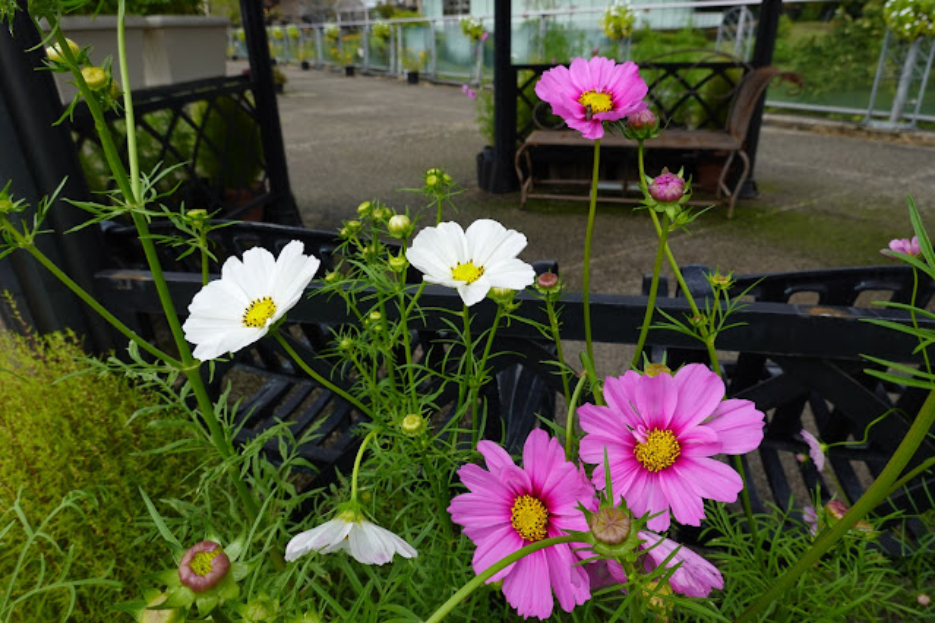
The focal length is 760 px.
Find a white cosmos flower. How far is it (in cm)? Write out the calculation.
Pixel: (248, 299)
Opposite edges: (192, 342), (305, 255)
Span in pixels = sqrt((305 - 192)^2 + (342 - 255)^2) = 143 px
Real span ≈ 6.8 cm
Distance from the camera = focal length * real span / span in pixels = 760 * 6.8 / 143 = 36.1 cm
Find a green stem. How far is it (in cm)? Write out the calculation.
Pixel: (587, 259)
Opposite edges: (593, 379), (596, 139)
Span in pixels = sqrt((596 - 593)^2 + (379 - 139)^2) = 240 px
Real span ≈ 12.1 cm
Distance from the camera = focal length * real span / span in pixels = 760 * 12.1 / 240 = 38.3 cm
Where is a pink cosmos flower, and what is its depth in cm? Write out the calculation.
Pixel: (669, 442)
Opposite edges: (581, 443), (761, 440)
Span in pixels = sqrt((761 - 581)^2 + (443 - 440)^2) = 180 px
Real span ≈ 7.7 cm
Distance from the camera = focal length * real span / span in pixels = 760 * 7.7 / 180 = 32.5 cm
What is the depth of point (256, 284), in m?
0.373
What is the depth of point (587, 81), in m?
0.400
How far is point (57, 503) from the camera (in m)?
0.478
